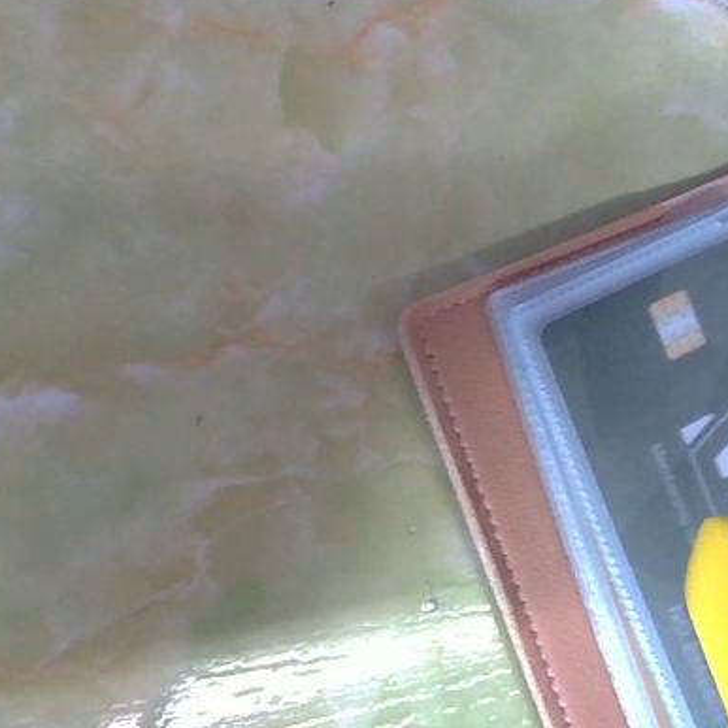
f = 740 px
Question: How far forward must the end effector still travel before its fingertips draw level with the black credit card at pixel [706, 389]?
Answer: approximately 0.041 metres

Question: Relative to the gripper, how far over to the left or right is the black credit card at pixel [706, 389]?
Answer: 0.071 metres right

